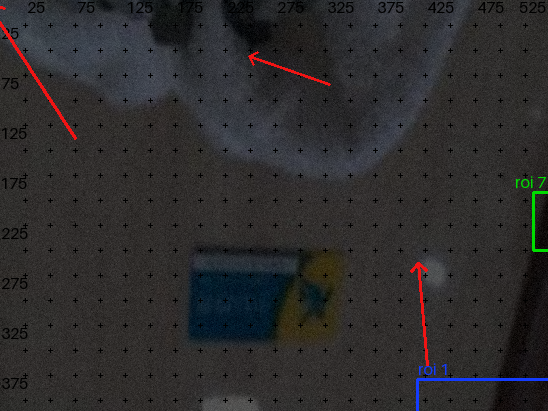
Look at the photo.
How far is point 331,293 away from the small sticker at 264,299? 0.050 m.
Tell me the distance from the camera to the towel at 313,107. 0.215 m.
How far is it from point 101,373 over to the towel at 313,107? 0.314 m.
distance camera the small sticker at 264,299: 0.475 m.
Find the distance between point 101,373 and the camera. 0.472 m.
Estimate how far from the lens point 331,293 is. 0.485 m.
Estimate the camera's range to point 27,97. 0.403 m.
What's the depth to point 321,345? 0.500 m.
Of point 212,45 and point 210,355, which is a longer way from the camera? Point 210,355.
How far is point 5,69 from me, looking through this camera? 0.397 m.
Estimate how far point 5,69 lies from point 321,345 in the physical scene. 0.267 m.
